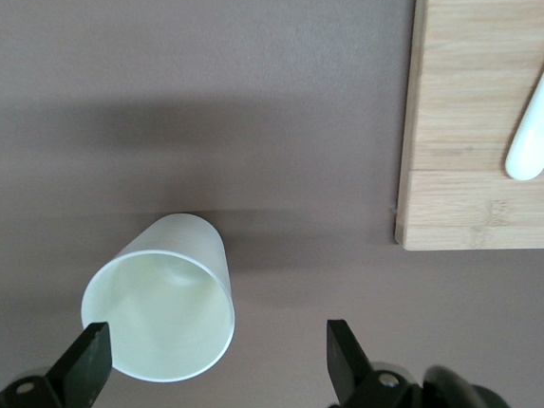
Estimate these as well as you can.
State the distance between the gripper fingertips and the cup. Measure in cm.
9.1cm.
